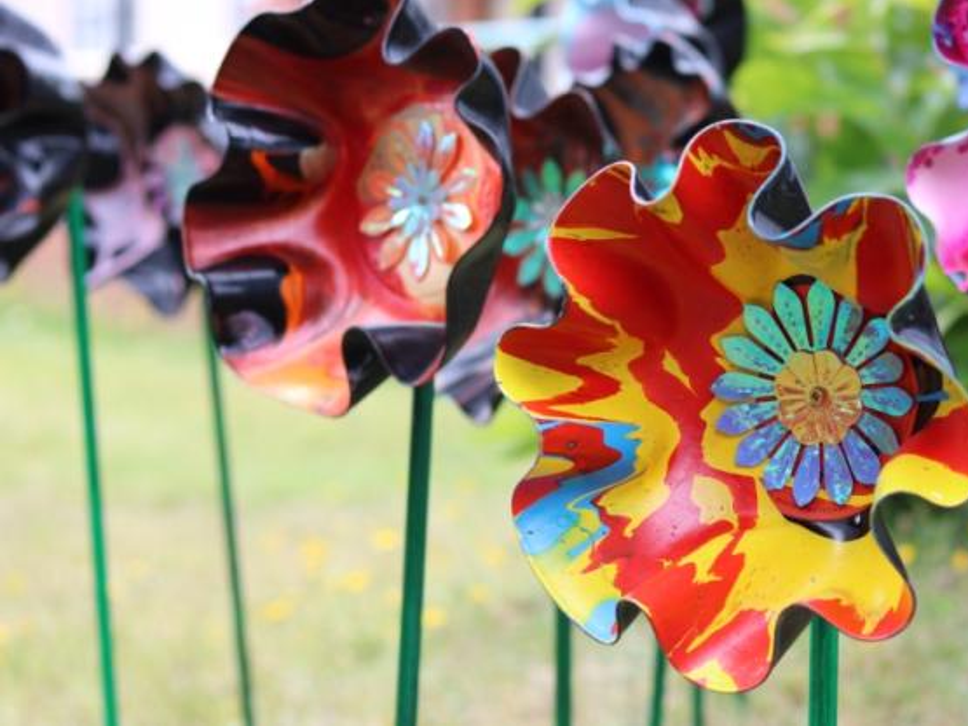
[request] Say how far the spot at (x=381, y=339) is from the metal flower center button at (x=818, y=397).
[reply] 23.3 centimetres
[request] Say how far the spot at (x=545, y=170) is from the spot at (x=764, y=526).
[reply] 33.4 centimetres
[request] I'd like the distance from the camera to the metal flower center button at (x=818, y=397).
[reply] 100.8 centimetres
[request] So how far away from us is the spot at (x=616, y=541) in this picture?
[reply] 101.4 centimetres
[request] Tell me how far into the scene the spot at (x=381, y=339) sits, measured from the camera.
[reply] 112.3 centimetres
[request] Quick one: depth of the spot at (x=545, y=170)?
[reply] 127.9 centimetres
